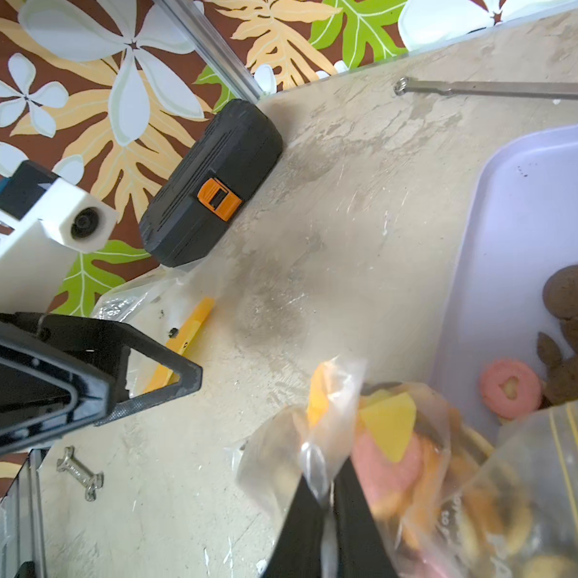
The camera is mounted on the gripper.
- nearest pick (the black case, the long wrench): the long wrench
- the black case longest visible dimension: 24 centimetres
